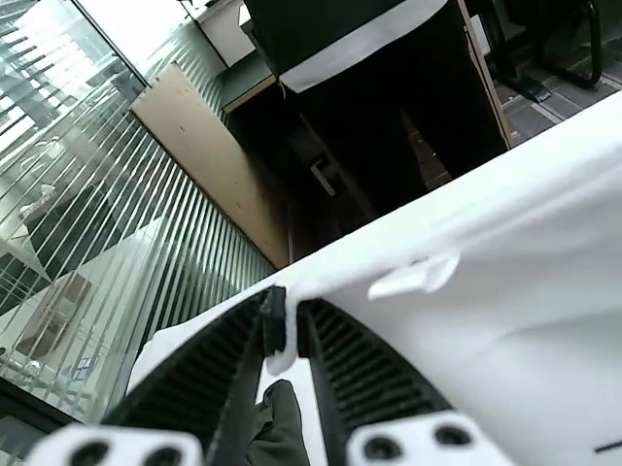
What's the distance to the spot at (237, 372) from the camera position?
9.6 cm
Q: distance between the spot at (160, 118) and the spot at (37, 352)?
85.4 cm
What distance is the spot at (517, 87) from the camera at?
208.4 cm
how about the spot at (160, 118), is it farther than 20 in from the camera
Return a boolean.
true
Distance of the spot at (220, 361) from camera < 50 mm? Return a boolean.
false
